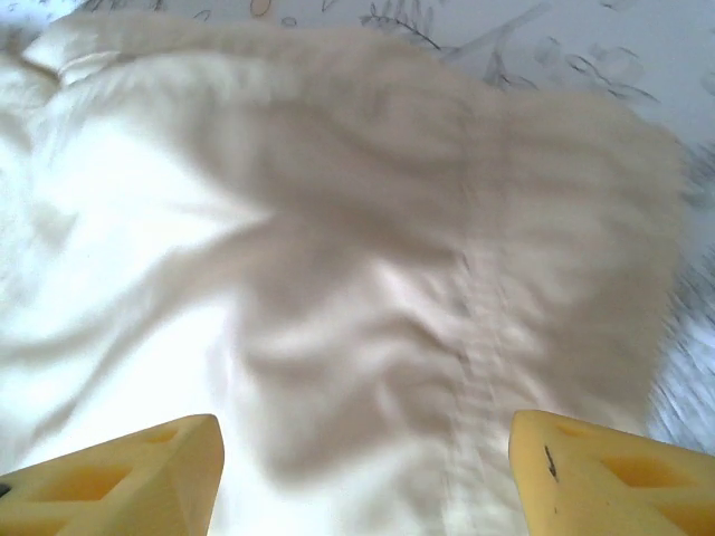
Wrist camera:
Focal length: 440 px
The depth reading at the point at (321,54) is 0.138 meters.
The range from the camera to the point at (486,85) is 0.122 meters.
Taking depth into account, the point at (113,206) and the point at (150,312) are 0.046 meters apart.
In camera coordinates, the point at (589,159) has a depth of 0.112 meters.
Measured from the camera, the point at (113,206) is 0.174 meters away.
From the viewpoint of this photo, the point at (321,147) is 0.135 meters away.
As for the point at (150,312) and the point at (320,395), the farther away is the point at (150,312).
